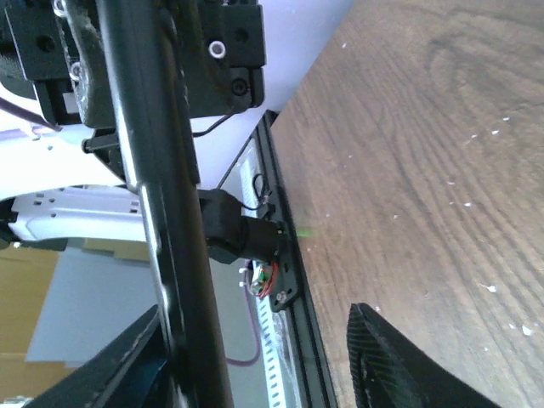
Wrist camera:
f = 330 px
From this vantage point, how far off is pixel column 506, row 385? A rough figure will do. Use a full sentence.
The depth of pixel column 506, row 385 is 22 cm.
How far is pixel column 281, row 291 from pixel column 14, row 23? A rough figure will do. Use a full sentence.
distance from pixel column 281, row 291 to pixel column 14, row 23 is roughly 40 cm
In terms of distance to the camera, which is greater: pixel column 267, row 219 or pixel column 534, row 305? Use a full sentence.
Seen from the camera, of pixel column 267, row 219 and pixel column 534, row 305 the further one is pixel column 267, row 219.
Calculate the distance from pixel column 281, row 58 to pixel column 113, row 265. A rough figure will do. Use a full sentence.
Going straight from pixel column 281, row 58 to pixel column 113, row 265 covers 288 cm.
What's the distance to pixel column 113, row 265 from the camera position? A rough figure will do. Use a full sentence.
The distance from the camera to pixel column 113, row 265 is 297 cm.
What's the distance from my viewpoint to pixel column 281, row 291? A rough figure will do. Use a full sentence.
As far as I can tell, pixel column 281, row 291 is 46 cm from the camera.
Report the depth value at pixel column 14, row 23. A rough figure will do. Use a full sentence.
The camera's distance to pixel column 14, row 23 comes out to 13 cm.
